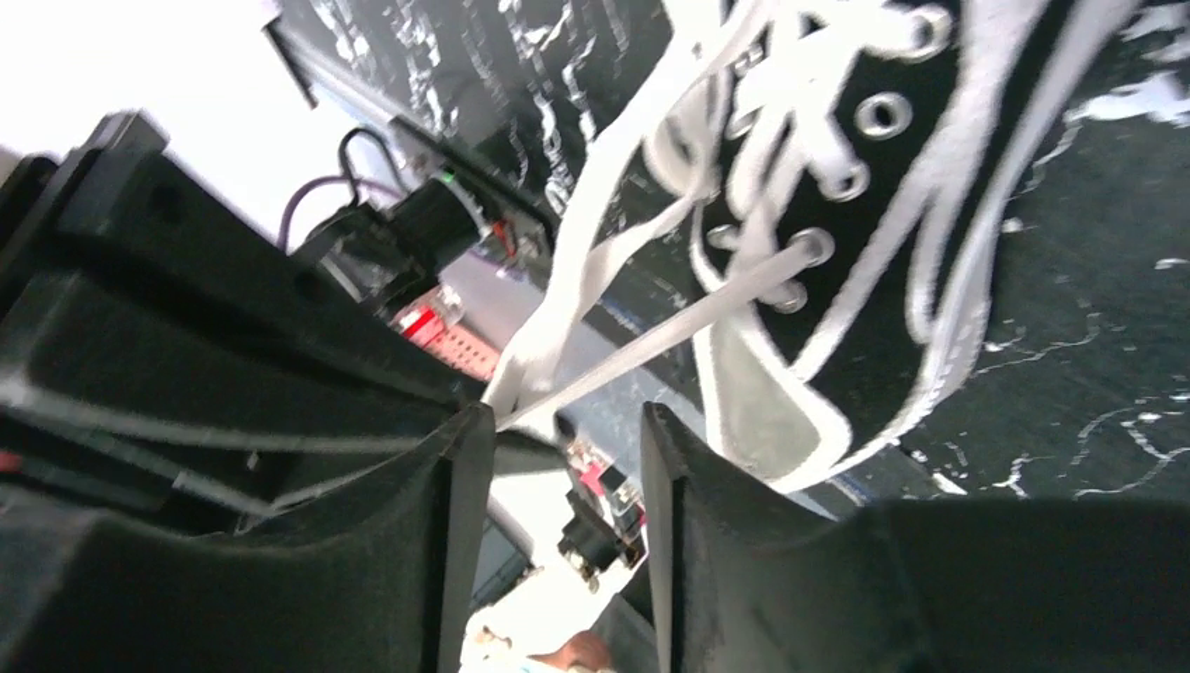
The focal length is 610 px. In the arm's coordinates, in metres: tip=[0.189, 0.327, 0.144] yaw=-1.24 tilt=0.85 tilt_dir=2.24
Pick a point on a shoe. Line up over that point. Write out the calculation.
Shoe: at (865, 119)
Where the gripper would land: (716, 279)
Error right in the image ≈ 0.011 m
Error up in the image ≈ 0.056 m
Image right, in the arm's axes = (cos(yaw), sin(yaw)) = (cos(-1.24), sin(-1.24)) = (0.325, -0.946)
Image up, in the arm's axes = (-sin(yaw), cos(yaw)) = (0.946, 0.325)
Move = error right × image right + error up × image up = 0.011 × (0.325, -0.946) + 0.056 × (0.946, 0.325) = (0.057, 0.008) m
Target = tip + move = (0.189, 0.327) + (0.057, 0.008) = (0.246, 0.335) m
Length of the move = √(0.057² + 0.008²) = 0.058 m
Lined up before moving (within 0.02 m)? 0.058 ≥ 0.02, so no
